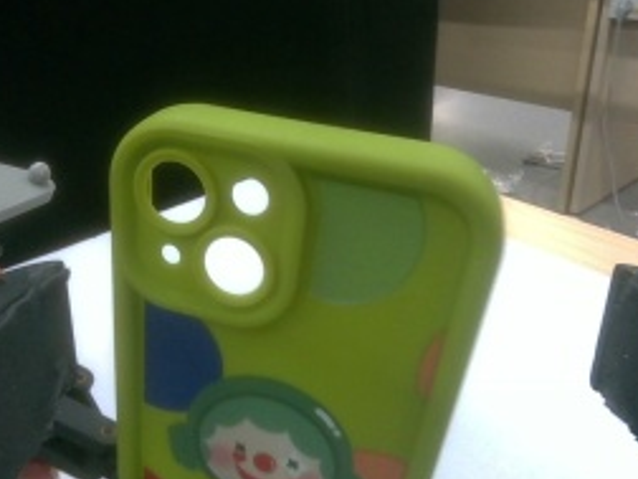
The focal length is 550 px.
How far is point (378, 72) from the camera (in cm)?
144.9
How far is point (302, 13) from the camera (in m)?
1.304
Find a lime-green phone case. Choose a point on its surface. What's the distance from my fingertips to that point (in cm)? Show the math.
Where the fingertips would meet: at (324, 276), depth ~ 11.2 cm
Lime-green phone case: at (302, 292), depth ~ 11.0 cm
Forward = object depth - fingertip depth = 11.0 - 11.2 = -0.2 cm
Right of the fingertips ~ -0.5 cm
Down from the fingertips ~ 0.3 cm
Straight-line distance = sqrt(forward**2 + right**2 + down**2) = sqrt((-0.2)**2 + (-0.5)**2 + 0.3**2) = 0.6 cm
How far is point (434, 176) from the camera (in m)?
0.093
